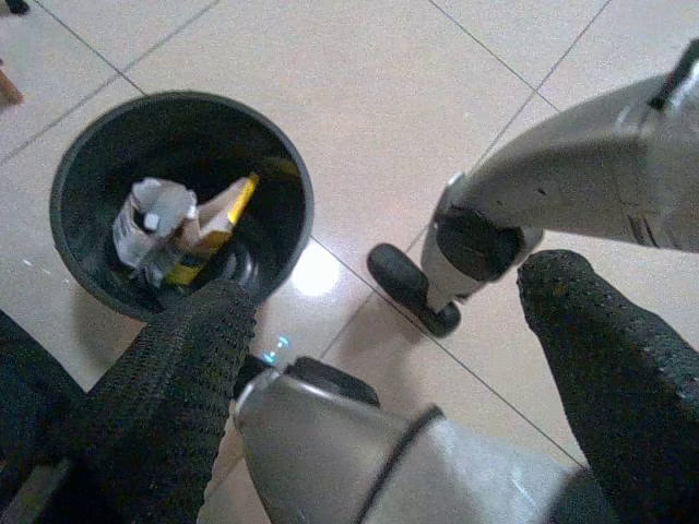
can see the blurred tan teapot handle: nope
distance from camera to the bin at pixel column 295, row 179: 20 inches
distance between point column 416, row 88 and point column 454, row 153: 5 inches
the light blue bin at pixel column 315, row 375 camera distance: not found
